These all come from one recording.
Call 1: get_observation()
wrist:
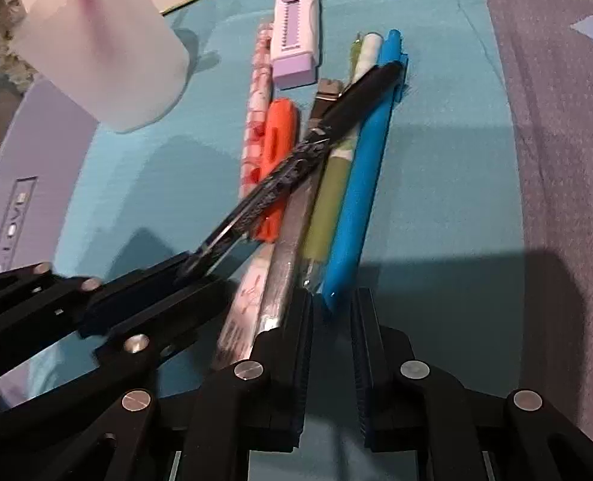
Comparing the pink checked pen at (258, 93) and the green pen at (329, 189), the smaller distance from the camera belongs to the green pen.
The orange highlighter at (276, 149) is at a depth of 15.5 centimetres.
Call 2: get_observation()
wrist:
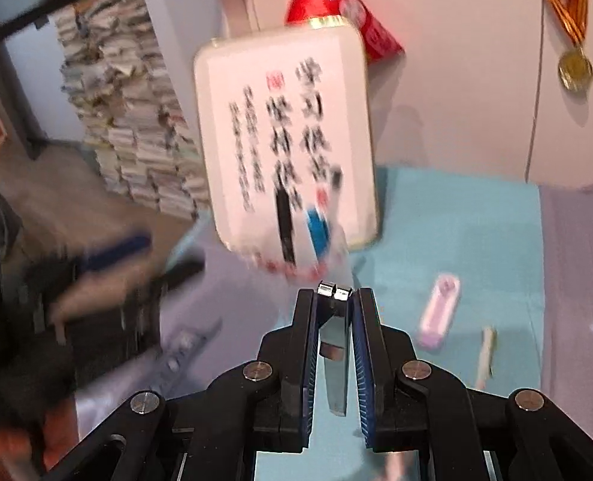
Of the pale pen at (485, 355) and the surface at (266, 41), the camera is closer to the pale pen at (485, 355).
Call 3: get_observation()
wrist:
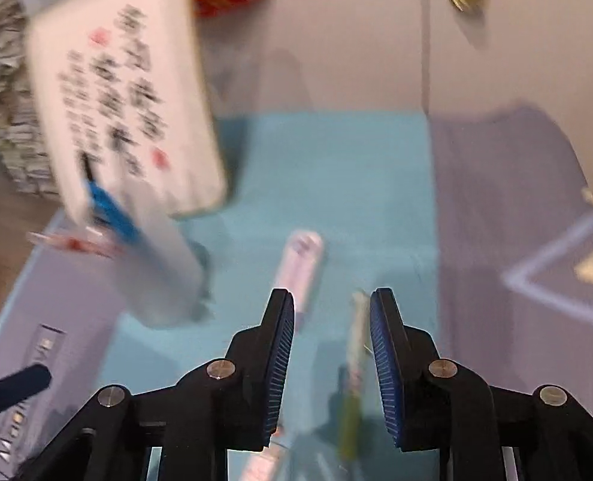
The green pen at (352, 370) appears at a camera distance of 23.1 centimetres.
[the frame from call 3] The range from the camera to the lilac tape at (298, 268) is 27.1 centimetres.
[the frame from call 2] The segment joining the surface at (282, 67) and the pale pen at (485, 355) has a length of 33.9 centimetres.
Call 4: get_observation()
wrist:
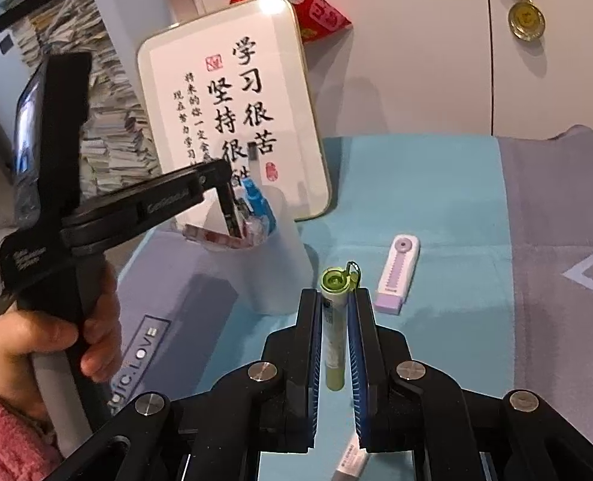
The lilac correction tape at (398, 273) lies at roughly 30.5 centimetres from the camera.
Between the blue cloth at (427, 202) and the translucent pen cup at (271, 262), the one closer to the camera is the translucent pen cup.
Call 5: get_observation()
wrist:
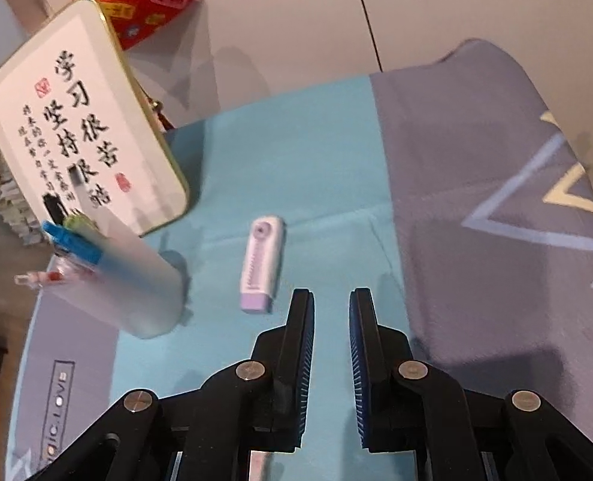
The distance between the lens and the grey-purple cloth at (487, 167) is 25.7 centimetres.
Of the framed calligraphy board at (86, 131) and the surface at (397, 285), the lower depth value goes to the surface at (397, 285).
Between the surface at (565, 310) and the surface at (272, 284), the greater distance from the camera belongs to the surface at (272, 284).
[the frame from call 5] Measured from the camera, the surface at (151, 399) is 7.2 centimetres away.
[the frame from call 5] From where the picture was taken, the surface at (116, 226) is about 24.3 centimetres away.
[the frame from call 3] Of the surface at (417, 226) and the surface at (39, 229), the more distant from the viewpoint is the surface at (39, 229).
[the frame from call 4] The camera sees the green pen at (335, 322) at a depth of 12.6 centimetres.
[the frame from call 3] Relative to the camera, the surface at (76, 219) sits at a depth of 35.6 centimetres.
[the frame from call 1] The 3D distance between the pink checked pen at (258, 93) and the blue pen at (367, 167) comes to 7.0 centimetres.
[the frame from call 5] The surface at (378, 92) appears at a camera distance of 35.0 centimetres.
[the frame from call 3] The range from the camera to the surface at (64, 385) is 25.7 centimetres.
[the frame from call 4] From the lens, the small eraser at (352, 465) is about 21.5 centimetres away.
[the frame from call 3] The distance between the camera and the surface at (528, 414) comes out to 6.4 centimetres.
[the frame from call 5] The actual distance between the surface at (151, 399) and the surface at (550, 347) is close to 21.4 centimetres.
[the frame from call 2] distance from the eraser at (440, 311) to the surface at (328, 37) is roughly 28.8 centimetres
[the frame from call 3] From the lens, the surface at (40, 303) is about 31.7 centimetres away.
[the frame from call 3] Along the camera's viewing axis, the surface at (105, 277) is 32.3 centimetres out.
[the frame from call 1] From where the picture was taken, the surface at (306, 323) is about 10.4 centimetres away.
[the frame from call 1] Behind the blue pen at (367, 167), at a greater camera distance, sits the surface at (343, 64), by 2.8 centimetres.
